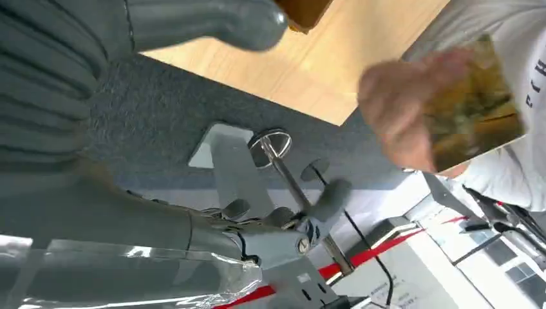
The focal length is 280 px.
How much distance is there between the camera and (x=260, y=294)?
1092mm

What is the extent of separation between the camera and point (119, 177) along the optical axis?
141.5 cm

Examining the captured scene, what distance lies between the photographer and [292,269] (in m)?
1.152
